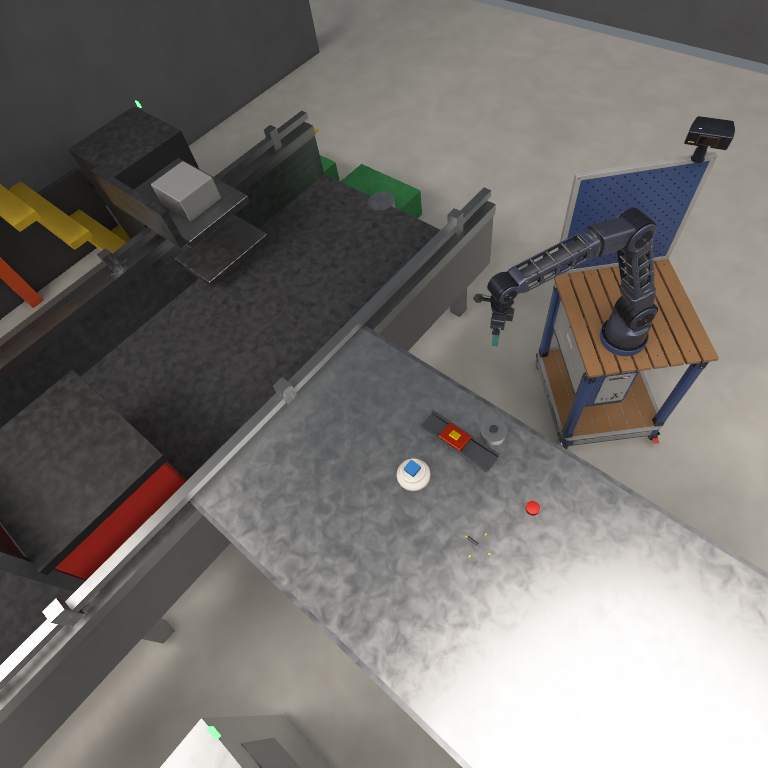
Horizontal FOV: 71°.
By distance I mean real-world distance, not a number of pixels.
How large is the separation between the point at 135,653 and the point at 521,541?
2114 mm

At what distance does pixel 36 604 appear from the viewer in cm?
238.8

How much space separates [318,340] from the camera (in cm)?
297.3

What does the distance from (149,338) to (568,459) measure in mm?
2407

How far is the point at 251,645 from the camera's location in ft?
8.885

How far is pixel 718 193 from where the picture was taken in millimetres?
3942

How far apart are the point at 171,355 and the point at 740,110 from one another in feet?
15.908

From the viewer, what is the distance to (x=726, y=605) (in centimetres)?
180.8

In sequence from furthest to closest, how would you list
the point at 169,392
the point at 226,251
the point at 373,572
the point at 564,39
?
the point at 564,39 → the point at 226,251 → the point at 169,392 → the point at 373,572

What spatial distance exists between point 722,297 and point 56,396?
389.2 centimetres

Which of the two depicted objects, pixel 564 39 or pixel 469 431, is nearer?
pixel 469 431

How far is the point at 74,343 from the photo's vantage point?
119.91 inches

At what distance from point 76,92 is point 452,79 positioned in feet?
10.701

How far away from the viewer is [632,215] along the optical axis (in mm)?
1740

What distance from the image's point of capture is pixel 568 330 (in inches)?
103.94

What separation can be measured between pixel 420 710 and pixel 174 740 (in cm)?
149.5

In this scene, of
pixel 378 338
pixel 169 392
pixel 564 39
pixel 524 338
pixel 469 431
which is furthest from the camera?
pixel 564 39

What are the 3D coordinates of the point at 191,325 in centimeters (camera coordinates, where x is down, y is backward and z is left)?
(-34.5, -314.0, 113.6)

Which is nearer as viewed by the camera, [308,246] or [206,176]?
[206,176]

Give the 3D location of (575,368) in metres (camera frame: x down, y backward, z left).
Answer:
(-0.076, -2.610, -0.940)

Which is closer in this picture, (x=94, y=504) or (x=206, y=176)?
(x=94, y=504)

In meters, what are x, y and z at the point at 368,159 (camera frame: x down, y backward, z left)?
(-1.952, -4.627, 0.135)

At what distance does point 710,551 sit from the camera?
190.1 centimetres
